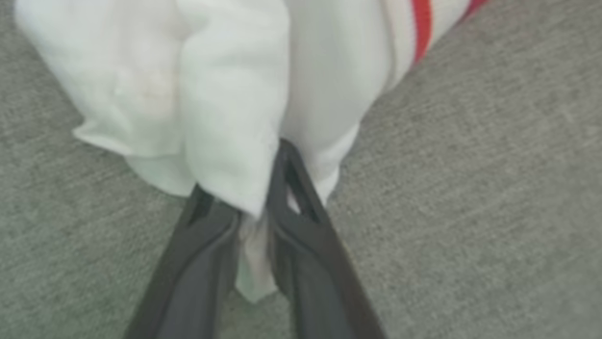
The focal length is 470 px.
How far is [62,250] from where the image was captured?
91 mm

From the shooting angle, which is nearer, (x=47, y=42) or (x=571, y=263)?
(x=47, y=42)

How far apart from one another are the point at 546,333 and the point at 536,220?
0.085 feet

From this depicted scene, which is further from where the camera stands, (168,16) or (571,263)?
(571,263)

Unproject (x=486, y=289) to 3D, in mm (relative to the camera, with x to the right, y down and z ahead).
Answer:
(40, 26, 113)

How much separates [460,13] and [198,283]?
0.074 meters

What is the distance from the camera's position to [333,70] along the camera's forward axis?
0.300 feet

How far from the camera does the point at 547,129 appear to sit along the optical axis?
0.377 feet

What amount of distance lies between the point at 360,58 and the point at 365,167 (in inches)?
0.99

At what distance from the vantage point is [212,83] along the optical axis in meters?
0.086

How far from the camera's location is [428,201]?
0.356 feet

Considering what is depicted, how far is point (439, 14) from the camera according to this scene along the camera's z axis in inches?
3.70

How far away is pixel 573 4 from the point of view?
0.381ft

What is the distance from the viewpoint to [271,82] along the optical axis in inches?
3.54

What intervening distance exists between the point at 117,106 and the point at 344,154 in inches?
1.88

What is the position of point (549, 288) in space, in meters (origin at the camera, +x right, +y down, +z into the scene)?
(0.056, 0.026, 0.116)

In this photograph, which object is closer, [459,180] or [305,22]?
[305,22]

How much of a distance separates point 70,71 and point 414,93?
7.3 cm

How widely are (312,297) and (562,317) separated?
0.076m

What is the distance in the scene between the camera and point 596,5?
117mm

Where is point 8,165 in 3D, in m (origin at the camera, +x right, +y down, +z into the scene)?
(-0.059, -0.001, 0.088)
